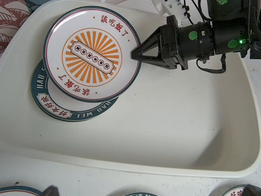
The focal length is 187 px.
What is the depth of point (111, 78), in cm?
37.4
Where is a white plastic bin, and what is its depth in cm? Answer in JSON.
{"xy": [114, 163], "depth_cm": 26.0}
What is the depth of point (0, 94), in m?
0.299
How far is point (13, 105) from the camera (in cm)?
33.1
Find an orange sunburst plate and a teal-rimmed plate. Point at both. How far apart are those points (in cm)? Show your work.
Orange sunburst plate: pixel (91, 54), depth ≈ 37.9 cm
Teal-rimmed plate: pixel (69, 109), depth ≈ 36.3 cm
Gap across the image ≈ 10.8 cm
Depth gap = 37.9 - 36.3 = 1.6 cm
Distance = √(gap across the image² + depth gap²) = √(10.8² + 1.6²) = 10.9 cm
